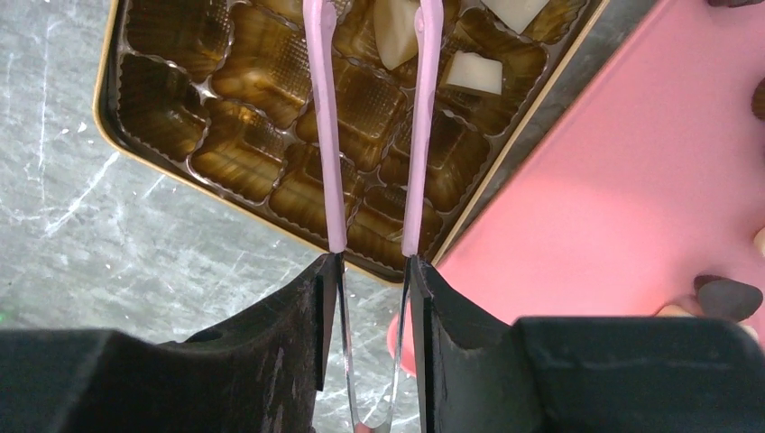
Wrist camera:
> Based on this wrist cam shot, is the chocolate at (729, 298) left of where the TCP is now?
No
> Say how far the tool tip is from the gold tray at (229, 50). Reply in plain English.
I'd put it at 0.119 metres.
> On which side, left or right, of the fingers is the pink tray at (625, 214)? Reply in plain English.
Right, I think.
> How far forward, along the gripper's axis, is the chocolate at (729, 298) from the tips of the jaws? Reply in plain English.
That'd be 0.028 metres.
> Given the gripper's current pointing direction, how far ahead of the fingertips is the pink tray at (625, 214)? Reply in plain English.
Looks like 0.069 metres.
